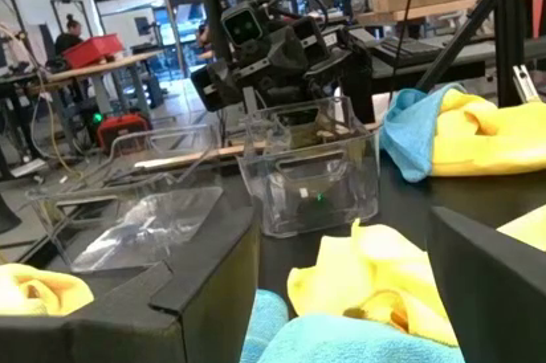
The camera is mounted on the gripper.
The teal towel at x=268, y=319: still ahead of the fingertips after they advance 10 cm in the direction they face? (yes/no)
yes
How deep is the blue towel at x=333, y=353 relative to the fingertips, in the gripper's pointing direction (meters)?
around 0.082 m
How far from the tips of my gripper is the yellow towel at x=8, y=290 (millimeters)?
around 344 mm
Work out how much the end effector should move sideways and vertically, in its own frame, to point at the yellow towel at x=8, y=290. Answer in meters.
left: 0.247 m; down: 0.157 m
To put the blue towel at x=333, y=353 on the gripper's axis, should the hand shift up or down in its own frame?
down
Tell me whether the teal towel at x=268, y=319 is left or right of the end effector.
left
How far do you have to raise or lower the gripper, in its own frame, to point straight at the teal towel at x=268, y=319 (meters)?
down: 0.177 m
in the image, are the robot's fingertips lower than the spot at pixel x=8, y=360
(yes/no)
no
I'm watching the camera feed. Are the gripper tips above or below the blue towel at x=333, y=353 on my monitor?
above
